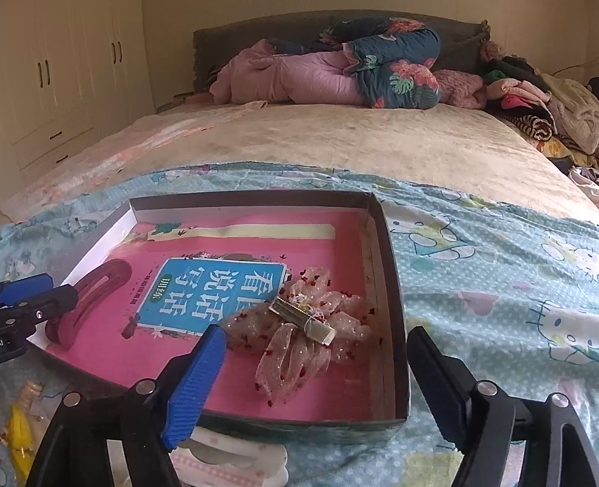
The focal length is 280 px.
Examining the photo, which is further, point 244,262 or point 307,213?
point 307,213

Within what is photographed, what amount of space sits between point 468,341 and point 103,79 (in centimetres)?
283.7

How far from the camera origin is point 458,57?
1281 millimetres

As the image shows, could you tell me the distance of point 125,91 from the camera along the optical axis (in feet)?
6.54

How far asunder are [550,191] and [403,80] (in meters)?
0.73

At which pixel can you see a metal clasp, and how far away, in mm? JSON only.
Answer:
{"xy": [302, 320], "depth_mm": 161}

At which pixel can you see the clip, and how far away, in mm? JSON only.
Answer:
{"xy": [89, 300], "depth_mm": 201}

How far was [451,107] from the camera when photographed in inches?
42.41

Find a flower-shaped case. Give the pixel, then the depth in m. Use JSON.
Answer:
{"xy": [236, 471], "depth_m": 0.095}

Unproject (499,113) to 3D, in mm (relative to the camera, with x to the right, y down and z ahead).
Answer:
(1032, -703, 1089)

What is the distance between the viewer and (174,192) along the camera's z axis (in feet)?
1.30

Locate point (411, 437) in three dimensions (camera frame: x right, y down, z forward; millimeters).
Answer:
(59, 104, 118)

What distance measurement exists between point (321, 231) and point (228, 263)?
0.10 m

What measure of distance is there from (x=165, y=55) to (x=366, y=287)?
291.7cm

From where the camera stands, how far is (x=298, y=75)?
1.00m

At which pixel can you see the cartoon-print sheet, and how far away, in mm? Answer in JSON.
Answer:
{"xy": [526, 277], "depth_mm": 205}

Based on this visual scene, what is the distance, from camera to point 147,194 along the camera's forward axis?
396 millimetres

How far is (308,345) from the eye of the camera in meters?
0.15

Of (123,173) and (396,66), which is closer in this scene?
(123,173)

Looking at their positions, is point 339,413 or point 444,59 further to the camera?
point 444,59

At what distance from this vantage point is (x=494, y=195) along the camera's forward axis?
1.151ft
